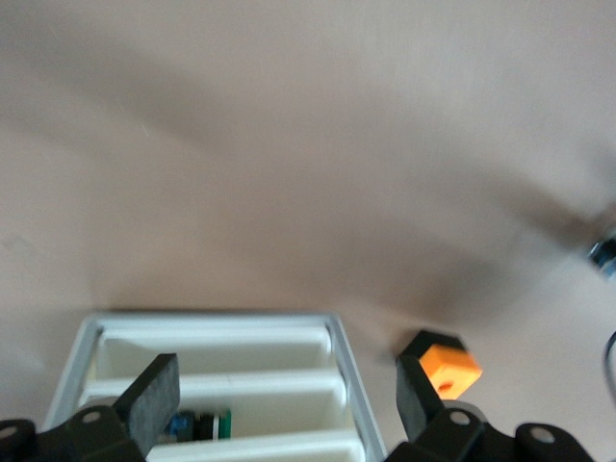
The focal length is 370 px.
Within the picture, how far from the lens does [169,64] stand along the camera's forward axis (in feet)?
0.925

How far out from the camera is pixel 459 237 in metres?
0.429

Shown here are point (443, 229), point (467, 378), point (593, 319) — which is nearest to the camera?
point (443, 229)

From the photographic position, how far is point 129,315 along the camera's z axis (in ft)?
1.345

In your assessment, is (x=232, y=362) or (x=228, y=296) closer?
(x=228, y=296)

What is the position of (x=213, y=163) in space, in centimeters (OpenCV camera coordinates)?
(-8.7, -6.4, 33.3)

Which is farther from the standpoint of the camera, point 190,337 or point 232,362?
point 232,362

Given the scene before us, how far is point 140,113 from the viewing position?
29.9cm

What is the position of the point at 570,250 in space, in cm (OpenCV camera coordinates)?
(33.2, 2.0, 47.3)

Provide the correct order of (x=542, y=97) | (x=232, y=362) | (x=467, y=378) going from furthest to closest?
(x=467, y=378) → (x=232, y=362) → (x=542, y=97)

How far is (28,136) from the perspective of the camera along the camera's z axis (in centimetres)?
29.6

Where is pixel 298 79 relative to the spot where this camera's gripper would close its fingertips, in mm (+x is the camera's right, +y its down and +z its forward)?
(0, -189, 139)

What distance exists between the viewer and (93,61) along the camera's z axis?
273 mm

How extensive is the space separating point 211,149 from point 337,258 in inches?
7.12

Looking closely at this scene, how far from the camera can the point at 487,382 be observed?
2.066ft

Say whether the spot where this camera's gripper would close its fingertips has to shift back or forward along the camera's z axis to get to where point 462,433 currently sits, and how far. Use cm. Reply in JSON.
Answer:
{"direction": "back", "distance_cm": 6.6}

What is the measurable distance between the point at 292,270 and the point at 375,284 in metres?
0.107

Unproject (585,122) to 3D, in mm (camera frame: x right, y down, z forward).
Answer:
(273, -112, 367)

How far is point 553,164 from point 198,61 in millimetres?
363

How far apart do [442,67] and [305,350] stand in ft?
1.146

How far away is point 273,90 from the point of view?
0.305 metres

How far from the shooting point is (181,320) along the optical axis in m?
0.415

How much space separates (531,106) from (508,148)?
4.3 centimetres

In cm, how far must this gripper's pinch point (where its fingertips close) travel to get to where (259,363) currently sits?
32.6

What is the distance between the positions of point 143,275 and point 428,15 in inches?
14.16

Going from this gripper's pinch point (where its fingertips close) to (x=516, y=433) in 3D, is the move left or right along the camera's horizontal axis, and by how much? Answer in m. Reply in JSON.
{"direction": "right", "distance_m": 0.065}

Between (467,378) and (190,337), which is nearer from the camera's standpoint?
(190,337)
